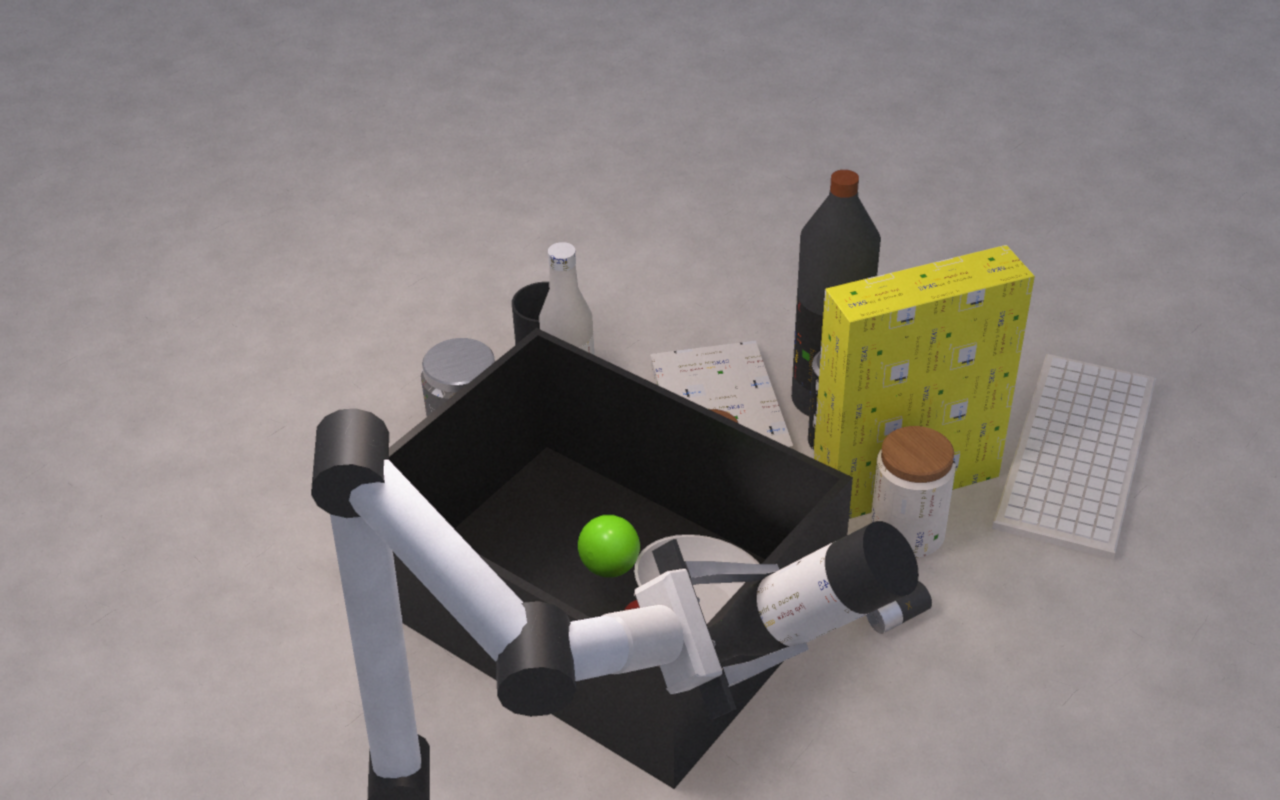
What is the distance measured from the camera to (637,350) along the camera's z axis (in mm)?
1989

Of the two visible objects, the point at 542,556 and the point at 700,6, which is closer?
the point at 542,556

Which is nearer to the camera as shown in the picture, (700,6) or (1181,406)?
(1181,406)

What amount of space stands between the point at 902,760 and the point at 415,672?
1.601ft

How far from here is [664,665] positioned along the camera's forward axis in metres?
1.18

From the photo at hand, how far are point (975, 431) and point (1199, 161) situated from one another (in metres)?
0.77

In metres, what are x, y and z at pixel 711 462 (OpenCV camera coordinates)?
(0.075, 0.065, 1.684)

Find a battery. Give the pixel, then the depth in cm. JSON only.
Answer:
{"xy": [901, 610], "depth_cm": 163.1}

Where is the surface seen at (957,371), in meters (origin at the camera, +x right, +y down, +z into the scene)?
(0.330, -0.030, 1.673)

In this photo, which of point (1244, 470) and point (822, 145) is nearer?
point (1244, 470)

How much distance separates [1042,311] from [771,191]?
0.42 m

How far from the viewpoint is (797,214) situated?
219.7 cm

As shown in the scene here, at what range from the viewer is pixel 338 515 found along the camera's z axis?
1123 mm

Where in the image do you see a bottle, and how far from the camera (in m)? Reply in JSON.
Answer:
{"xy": [819, 593], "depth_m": 1.215}

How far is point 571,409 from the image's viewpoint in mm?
1786

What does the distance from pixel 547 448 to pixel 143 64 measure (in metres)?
1.12

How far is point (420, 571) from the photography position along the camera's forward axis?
1.10 metres

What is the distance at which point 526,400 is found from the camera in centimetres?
178.1

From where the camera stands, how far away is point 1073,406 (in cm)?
187.1
